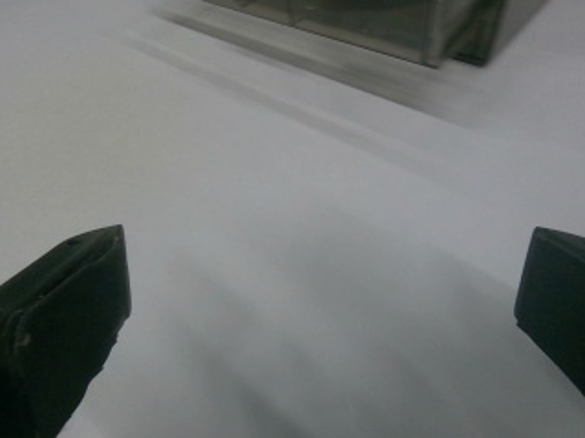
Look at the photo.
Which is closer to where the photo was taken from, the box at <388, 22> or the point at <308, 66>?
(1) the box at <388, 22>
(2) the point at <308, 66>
1
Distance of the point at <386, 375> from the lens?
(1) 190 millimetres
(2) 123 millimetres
2
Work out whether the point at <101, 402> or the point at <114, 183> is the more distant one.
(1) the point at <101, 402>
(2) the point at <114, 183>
2
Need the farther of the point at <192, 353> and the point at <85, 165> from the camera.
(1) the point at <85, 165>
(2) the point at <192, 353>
1
